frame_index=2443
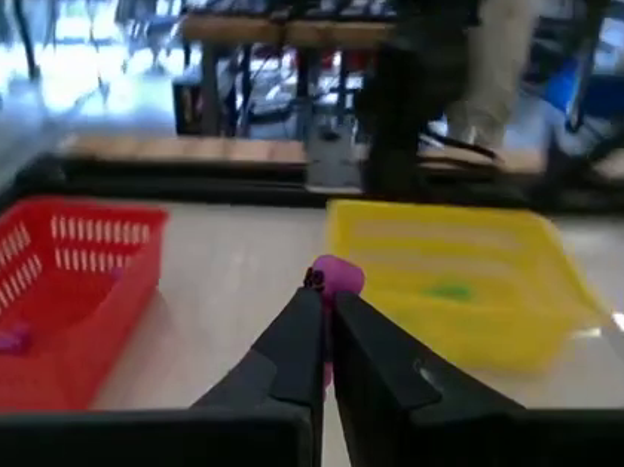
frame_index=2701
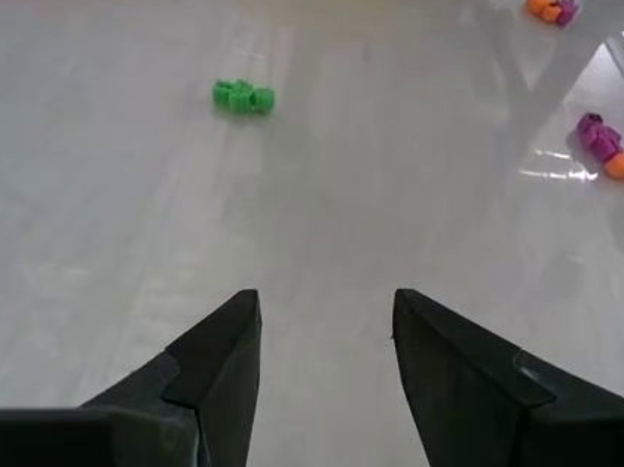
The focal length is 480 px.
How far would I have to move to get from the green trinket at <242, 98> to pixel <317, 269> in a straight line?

approximately 110mm

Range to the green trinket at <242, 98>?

approximately 258mm

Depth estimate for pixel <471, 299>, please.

approximately 214mm

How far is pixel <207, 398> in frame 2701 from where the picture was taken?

approximately 62mm

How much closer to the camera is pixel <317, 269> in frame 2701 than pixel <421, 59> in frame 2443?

202mm

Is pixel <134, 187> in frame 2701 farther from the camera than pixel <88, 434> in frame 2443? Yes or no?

yes

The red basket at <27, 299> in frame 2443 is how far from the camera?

approximately 327mm

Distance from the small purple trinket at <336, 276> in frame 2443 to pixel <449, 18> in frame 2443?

approximately 357mm

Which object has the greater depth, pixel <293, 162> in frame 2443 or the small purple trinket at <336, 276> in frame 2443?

pixel <293, 162> in frame 2443

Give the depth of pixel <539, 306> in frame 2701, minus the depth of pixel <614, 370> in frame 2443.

-92mm

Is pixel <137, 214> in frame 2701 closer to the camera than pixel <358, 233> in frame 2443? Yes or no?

yes

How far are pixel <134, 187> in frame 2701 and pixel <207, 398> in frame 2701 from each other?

approximately 171mm

